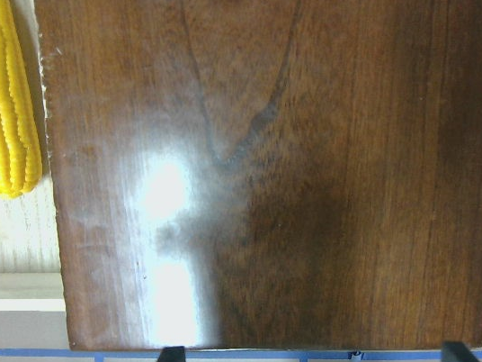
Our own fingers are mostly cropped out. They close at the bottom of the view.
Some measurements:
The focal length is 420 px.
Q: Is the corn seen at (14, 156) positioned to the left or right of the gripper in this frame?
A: Left!
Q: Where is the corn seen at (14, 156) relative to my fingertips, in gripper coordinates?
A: Left: 196 mm, up: 75 mm and forward: 137 mm
